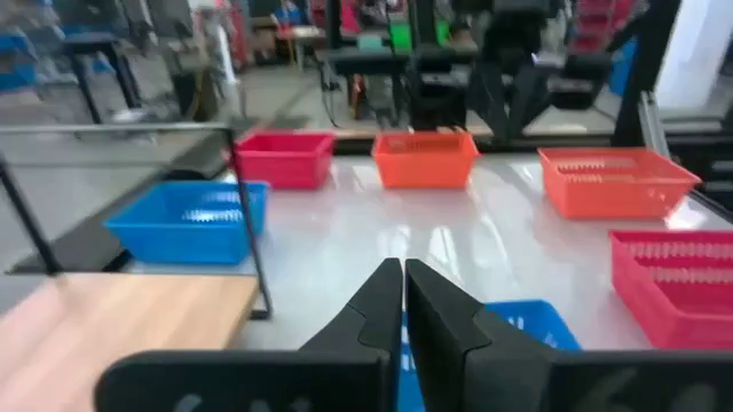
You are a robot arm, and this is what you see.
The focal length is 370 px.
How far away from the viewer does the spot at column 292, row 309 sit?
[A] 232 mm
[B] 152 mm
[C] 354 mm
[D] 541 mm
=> C
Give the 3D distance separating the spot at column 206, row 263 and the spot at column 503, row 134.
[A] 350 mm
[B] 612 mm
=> A
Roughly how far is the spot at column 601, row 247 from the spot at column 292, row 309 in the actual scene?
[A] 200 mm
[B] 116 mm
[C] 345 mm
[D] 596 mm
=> C
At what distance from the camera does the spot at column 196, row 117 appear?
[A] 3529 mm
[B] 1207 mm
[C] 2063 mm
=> A
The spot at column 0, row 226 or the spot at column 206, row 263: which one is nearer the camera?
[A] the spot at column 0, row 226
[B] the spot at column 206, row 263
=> B
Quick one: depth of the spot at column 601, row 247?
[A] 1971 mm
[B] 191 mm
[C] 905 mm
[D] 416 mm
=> D
